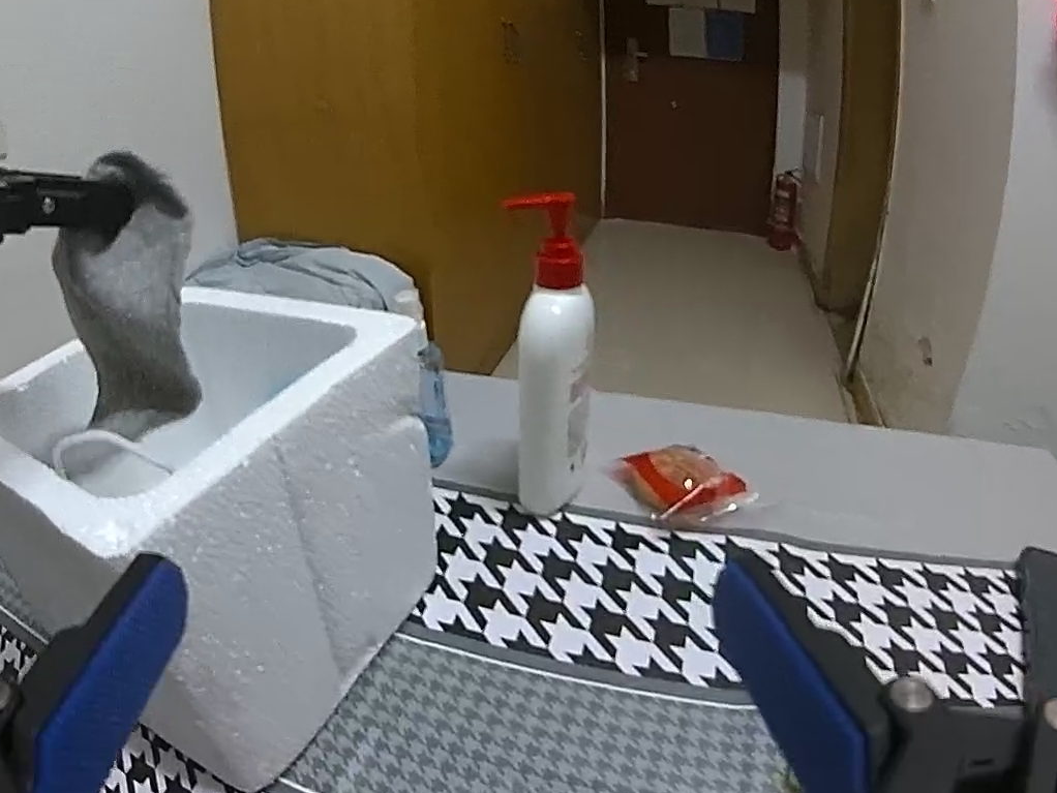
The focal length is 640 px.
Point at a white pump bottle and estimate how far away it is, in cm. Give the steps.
Location: (556, 367)
Edges: (517, 355), (593, 351)
Span in pixels = sqrt((593 - 517)^2 + (355 - 351)^2) = 76 px
Actual span: about 4.5 cm
Distance from the camera = focal length * actual span / span in pixels = 640 * 4.5 / 76 = 37.9 cm
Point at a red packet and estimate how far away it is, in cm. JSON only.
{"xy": [686, 486], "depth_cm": 38.5}
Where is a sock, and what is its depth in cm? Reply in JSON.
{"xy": [137, 313], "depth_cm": 22.3}
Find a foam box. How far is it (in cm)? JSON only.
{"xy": [260, 553], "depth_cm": 21.2}
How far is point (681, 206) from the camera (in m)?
3.594
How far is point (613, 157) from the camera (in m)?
3.624
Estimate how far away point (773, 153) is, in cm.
320.9
